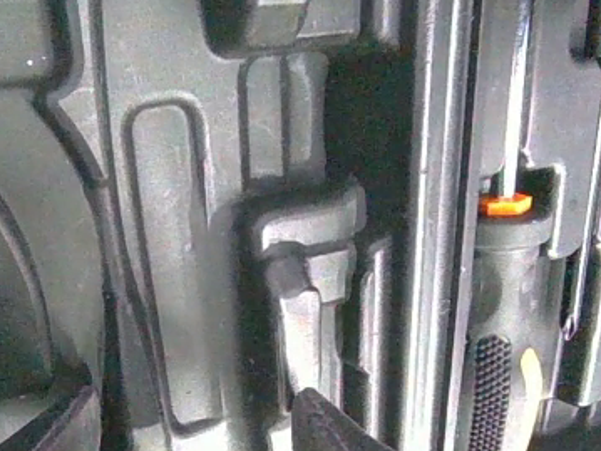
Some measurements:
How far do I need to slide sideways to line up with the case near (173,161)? 4 mm left
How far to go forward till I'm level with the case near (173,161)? Roughly 35 mm
